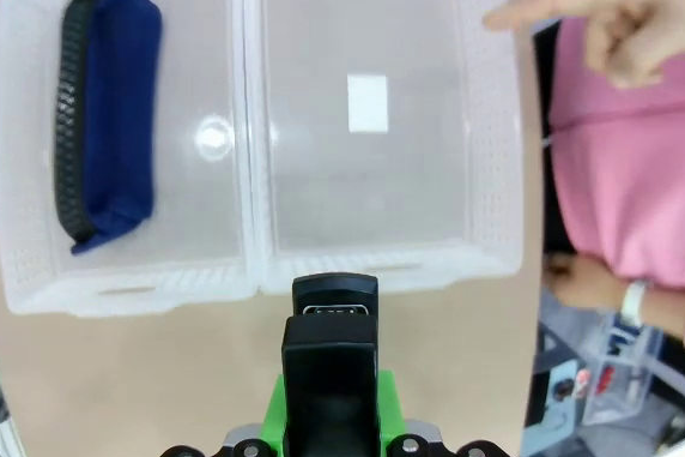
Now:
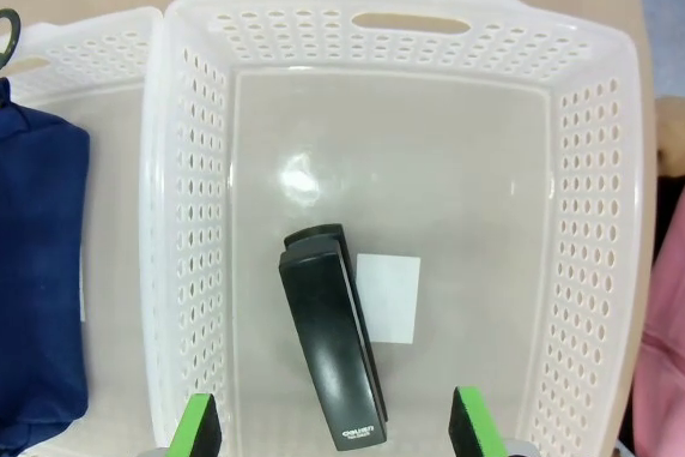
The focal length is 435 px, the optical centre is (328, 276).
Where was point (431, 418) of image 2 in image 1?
[407, 184]
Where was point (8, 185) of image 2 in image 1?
[122, 31]
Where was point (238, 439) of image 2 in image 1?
[275, 215]
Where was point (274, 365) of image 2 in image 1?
[299, 153]
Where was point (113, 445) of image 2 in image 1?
[170, 246]
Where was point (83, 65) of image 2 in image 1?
out of view
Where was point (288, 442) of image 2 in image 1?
[311, 211]
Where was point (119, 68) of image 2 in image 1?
out of view
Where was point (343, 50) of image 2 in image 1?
out of view
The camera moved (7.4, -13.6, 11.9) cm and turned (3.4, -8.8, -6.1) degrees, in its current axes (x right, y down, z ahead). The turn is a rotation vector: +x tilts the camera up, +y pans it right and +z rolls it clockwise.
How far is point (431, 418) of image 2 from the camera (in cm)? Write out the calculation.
Same point in image 1: (407, 184)
Lens distortion: too large to triangulate
Estimated depth ≈ 25.3 cm
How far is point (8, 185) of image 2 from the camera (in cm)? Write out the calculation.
Same point in image 1: (122, 31)
Lens distortion: too large to triangulate
Estimated depth ≈ 18.1 cm
